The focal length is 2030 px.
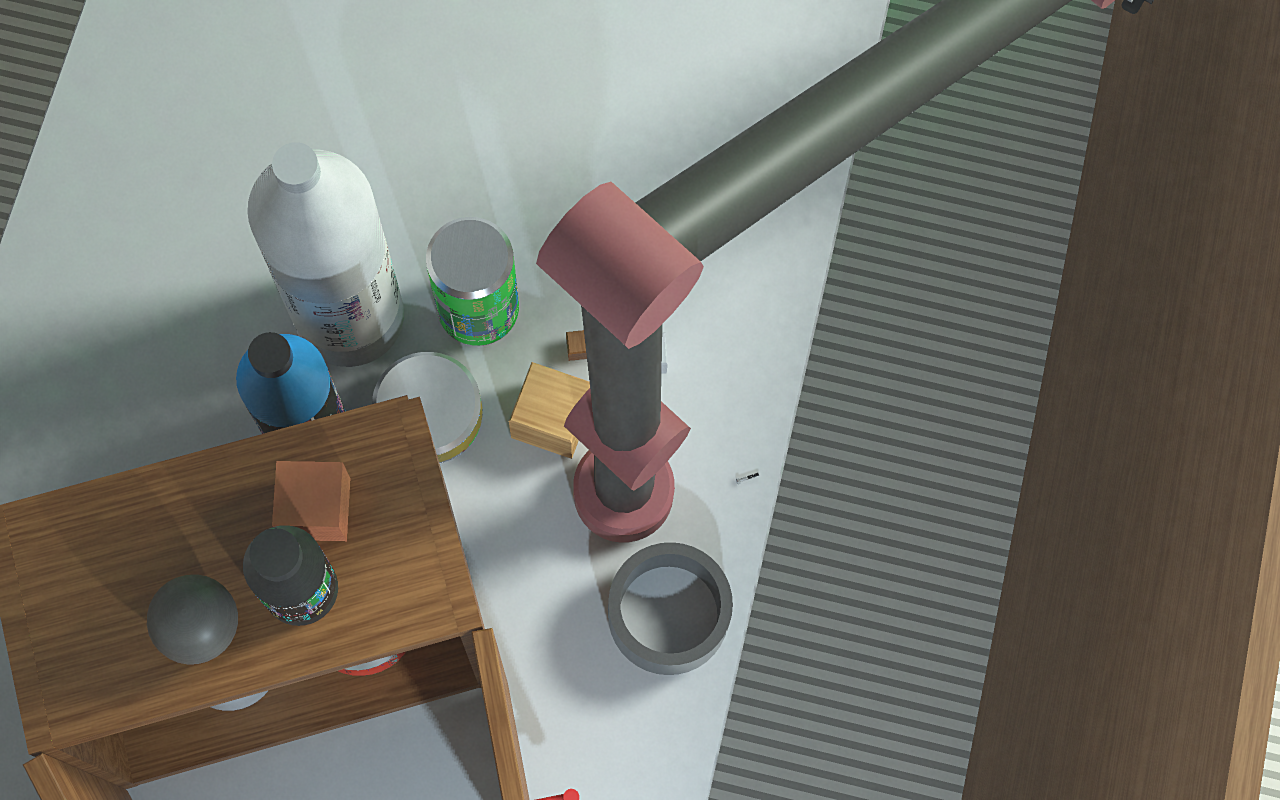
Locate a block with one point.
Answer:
(576, 345)

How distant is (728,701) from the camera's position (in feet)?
5.104

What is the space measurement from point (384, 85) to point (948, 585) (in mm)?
929

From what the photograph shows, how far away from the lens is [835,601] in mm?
2261

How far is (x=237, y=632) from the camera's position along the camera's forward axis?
4.307 feet

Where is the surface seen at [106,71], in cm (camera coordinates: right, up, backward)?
(-44.5, 27.4, -169.2)

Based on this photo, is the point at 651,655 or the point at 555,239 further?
the point at 651,655

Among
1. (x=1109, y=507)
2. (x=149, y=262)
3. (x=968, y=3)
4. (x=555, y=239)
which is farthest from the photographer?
(x=1109, y=507)

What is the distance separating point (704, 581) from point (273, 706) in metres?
0.342

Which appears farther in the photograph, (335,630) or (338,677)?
(338,677)

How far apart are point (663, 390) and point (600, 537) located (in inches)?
5.14

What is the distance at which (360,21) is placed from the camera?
1710 mm

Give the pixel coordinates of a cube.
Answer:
[547,409]

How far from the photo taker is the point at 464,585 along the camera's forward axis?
132.4cm

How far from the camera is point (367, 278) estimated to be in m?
1.470

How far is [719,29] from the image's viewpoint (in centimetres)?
171.5

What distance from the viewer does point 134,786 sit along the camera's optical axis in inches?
60.06

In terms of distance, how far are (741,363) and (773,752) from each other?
0.716 meters

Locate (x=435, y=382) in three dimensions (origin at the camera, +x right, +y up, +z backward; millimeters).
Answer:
(-160, 14, -1586)
